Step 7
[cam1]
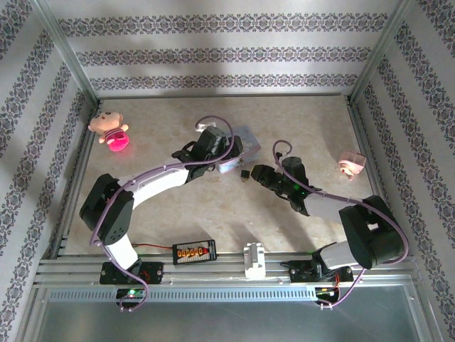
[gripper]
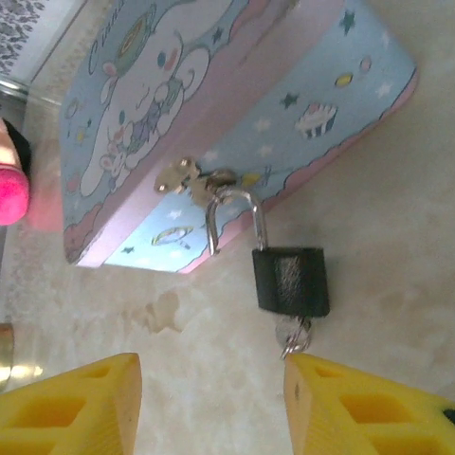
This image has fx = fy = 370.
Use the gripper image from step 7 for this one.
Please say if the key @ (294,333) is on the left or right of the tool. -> right
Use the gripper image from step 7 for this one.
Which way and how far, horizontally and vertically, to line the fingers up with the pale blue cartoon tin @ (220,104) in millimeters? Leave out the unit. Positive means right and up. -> [2, 56]
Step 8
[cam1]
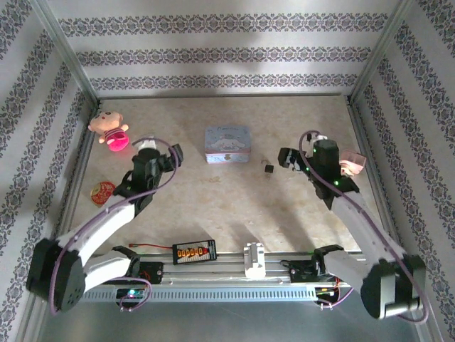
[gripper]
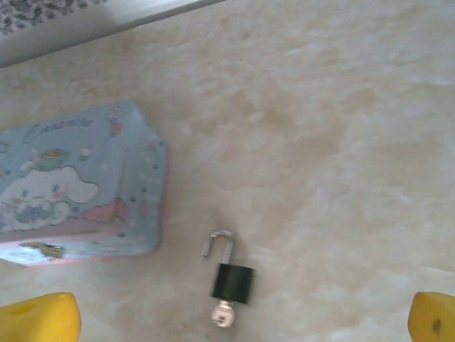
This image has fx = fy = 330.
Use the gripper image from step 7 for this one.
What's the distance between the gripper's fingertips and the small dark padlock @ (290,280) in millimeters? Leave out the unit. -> 70
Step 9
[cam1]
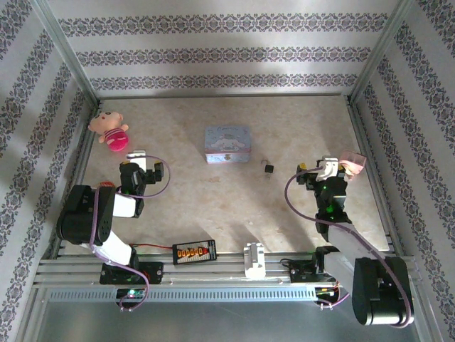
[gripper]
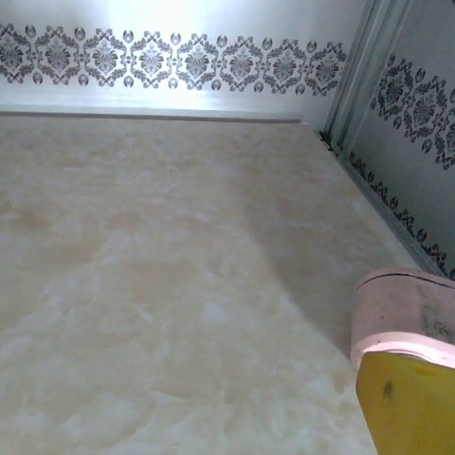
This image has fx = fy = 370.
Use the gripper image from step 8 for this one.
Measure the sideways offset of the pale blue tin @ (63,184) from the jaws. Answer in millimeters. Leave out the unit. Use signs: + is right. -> -156
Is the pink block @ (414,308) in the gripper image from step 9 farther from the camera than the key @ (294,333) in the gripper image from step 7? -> Yes
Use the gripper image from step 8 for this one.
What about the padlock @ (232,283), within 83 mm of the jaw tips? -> No
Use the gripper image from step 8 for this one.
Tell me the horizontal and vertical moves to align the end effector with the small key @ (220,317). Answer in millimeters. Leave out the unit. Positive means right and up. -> [-20, -142]
